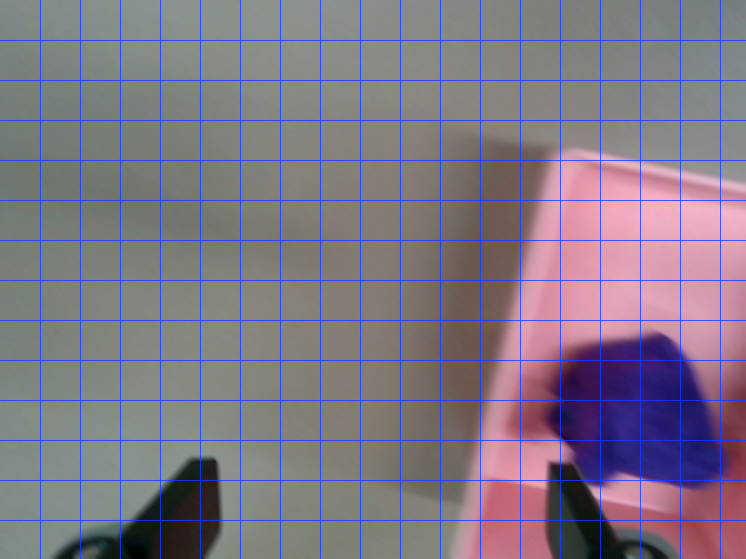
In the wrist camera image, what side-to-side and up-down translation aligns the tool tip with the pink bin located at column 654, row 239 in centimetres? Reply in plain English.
Depth aside, aligning with the pink bin located at column 654, row 239 needs a move of 18.8 centimeters right and 5.3 centimeters up.
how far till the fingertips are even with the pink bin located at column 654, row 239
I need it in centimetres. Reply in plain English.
Along the tool axis, the pink bin located at column 654, row 239 sits beyond the tool tip by 27.0 centimeters.
